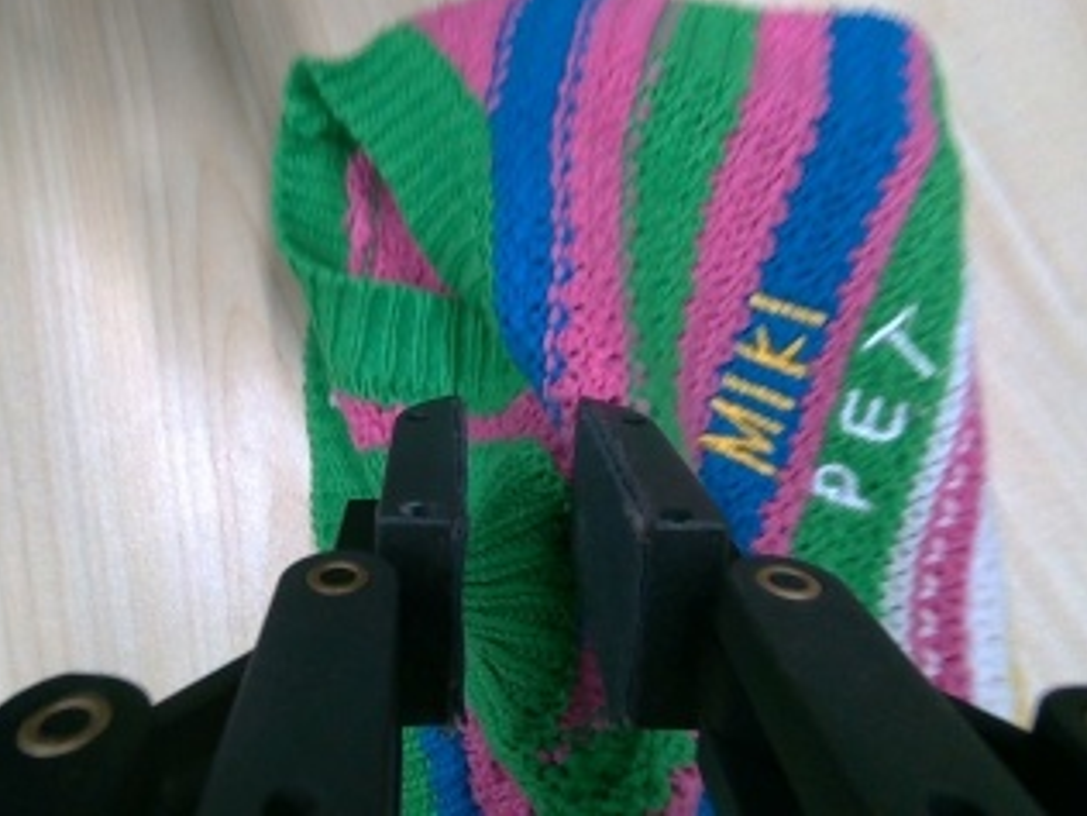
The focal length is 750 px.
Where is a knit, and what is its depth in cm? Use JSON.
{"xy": [617, 194], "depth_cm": 11.7}
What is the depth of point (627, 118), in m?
0.122
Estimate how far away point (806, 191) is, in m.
0.120
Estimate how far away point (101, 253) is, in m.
0.182
